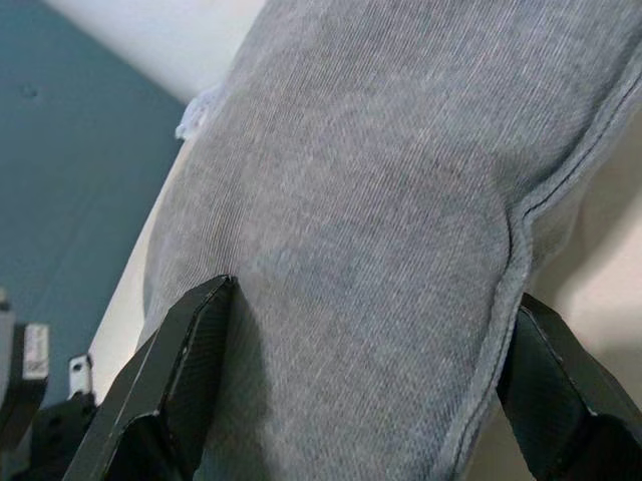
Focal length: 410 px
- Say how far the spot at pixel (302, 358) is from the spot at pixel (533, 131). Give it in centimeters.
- roughly 7 cm
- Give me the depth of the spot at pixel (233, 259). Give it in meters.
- The camera is 0.11 m from the spot at pixel (233, 259).
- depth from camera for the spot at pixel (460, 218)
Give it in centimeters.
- Roughly 9 cm.
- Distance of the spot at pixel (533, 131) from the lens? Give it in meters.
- Looks like 0.09 m.
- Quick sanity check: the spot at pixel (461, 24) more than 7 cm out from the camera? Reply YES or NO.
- YES.
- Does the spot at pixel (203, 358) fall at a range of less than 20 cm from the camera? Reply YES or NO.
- YES.
